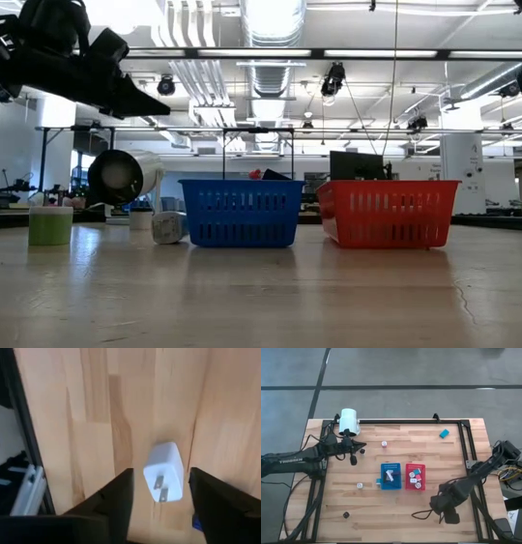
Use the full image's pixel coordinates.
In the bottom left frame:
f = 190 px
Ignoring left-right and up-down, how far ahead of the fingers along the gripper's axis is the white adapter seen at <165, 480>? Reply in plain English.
The approach depth from the fingertips to the white adapter seen at <165, 480> is about 1.7 inches.

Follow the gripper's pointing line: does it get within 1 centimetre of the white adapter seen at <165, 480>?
No

